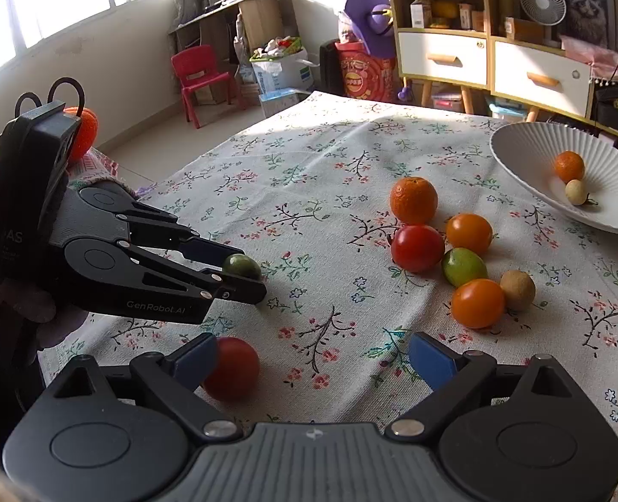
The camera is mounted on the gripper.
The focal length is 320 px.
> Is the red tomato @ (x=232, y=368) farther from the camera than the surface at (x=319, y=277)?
no
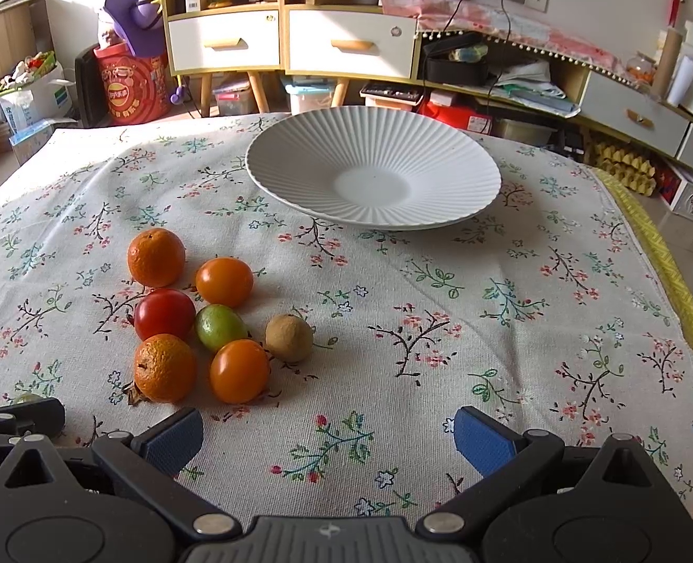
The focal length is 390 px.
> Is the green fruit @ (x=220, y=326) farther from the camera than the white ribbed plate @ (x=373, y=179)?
no
